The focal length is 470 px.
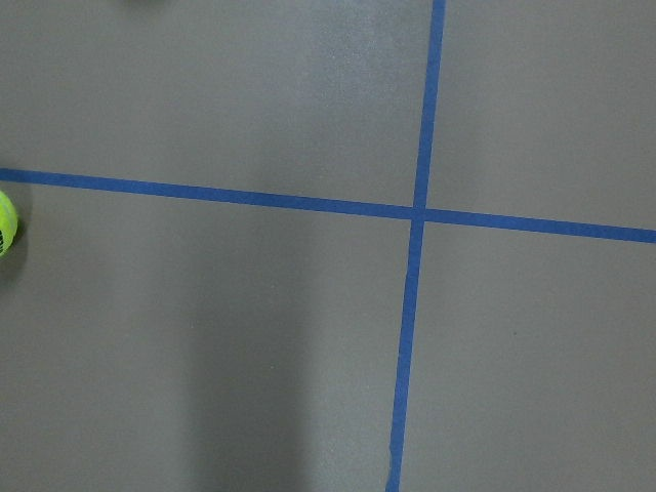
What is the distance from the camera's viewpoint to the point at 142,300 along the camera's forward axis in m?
0.371

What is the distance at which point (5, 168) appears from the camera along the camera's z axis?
1.238 ft

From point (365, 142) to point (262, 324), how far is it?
16.3 cm

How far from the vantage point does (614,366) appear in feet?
1.185

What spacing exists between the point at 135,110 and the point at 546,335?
36.7 cm

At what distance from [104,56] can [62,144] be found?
0.078 m

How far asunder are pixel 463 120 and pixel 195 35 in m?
0.224

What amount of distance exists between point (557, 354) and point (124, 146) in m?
0.375

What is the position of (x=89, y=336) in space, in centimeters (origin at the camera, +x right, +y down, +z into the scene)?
(-18.7, 7.3, 37.1)

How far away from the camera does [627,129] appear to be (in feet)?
1.203

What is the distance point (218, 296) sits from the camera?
37.0 centimetres

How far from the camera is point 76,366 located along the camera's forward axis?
371 mm

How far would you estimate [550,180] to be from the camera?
0.367 meters

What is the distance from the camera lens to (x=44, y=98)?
14.93 inches

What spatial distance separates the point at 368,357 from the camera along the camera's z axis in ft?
1.200

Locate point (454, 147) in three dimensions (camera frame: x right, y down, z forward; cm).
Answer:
(9.9, -7.6, 37.0)

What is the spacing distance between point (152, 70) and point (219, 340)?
8.75 inches

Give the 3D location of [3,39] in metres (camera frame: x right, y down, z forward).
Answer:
(-0.265, -0.167, 0.383)
